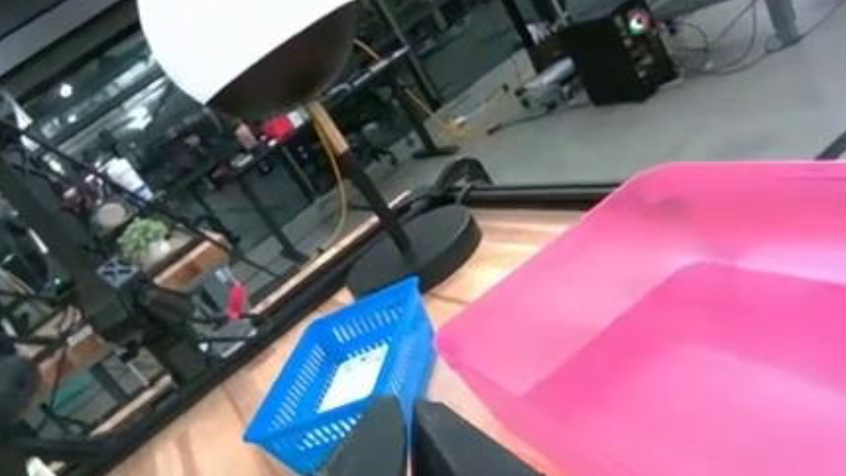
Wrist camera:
The blue basket at pixel column 317, row 392 is the target. Does the pink bin at pixel column 728, row 349 need to go farther from the camera or closer to it to reach it? Select one.
A. farther
B. closer

A

Is the pink bin at pixel column 728, row 349 to the left or right of the blue basket at pixel column 317, row 392 in the image?
A. left
B. right

B

